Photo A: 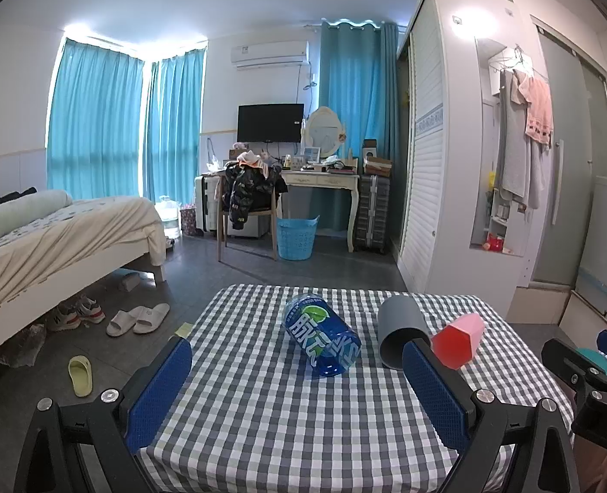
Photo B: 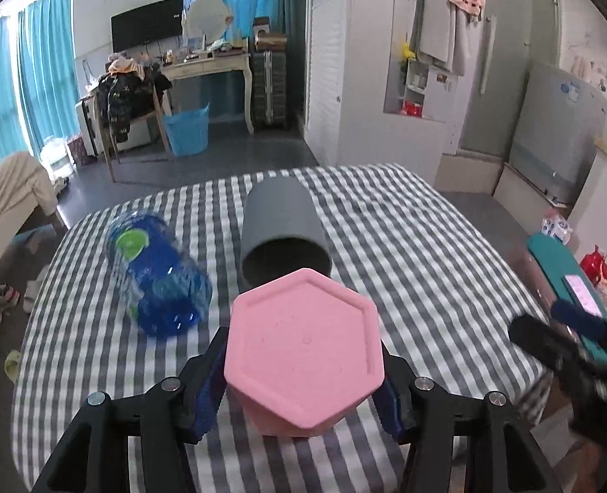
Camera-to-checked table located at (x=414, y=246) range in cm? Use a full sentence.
The checked table located at (x=414, y=246) has a depth from the camera of 28.3 cm.

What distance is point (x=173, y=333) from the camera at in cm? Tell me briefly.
Measured from the camera, point (x=173, y=333) is 18.5 cm away.

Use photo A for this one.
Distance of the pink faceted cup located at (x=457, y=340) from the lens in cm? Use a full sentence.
The estimated depth of the pink faceted cup located at (x=457, y=340) from the camera is 29.8 cm.

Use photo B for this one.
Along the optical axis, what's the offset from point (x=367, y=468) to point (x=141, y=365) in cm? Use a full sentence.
Measured from the camera, point (x=141, y=365) sits behind point (x=367, y=468) by 4.5 cm.

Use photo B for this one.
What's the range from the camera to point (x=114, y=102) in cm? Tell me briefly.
From the lens, point (x=114, y=102) is about 106.7 cm away.

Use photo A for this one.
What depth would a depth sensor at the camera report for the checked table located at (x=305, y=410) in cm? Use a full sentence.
The checked table located at (x=305, y=410) lies at roughly 24.7 cm from the camera.

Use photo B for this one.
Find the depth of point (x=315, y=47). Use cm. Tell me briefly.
From the lens, point (x=315, y=47) is about 131.4 cm away.

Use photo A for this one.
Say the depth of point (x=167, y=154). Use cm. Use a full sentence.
The estimated depth of point (x=167, y=154) from the camera is 310.4 cm.

